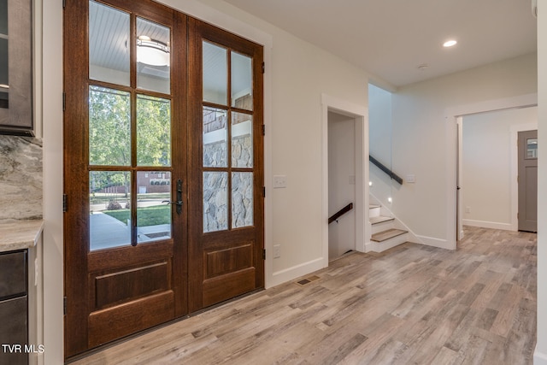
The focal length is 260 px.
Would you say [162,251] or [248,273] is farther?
[248,273]

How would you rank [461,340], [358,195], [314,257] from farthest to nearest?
[358,195] > [314,257] > [461,340]

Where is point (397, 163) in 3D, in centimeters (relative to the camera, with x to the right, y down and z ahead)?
(229, -35, 473)

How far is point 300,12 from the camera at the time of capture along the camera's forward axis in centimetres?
245

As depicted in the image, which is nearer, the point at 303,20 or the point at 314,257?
the point at 303,20

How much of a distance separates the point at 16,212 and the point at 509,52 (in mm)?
5245

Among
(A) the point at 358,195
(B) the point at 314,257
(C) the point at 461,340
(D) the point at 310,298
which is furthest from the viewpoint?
(A) the point at 358,195

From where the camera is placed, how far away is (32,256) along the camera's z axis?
111 cm

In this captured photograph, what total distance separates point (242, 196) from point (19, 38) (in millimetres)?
1754

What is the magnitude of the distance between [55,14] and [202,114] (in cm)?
105

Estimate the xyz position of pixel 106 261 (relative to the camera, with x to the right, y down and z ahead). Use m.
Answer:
(-1.14, 0.54, 1.75)

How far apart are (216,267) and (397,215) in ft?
12.1

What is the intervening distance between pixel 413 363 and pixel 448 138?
361cm

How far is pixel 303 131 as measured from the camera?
299 cm

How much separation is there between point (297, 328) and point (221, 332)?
573mm

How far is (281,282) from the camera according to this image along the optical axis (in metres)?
2.76

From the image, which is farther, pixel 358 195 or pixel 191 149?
pixel 358 195

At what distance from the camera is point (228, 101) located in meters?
2.35

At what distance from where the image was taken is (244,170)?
2.46m

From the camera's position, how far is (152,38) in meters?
1.95

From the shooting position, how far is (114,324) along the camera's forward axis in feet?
5.85

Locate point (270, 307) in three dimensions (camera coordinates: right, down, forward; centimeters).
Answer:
(-3, 110, 227)

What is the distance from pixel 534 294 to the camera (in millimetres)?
2469
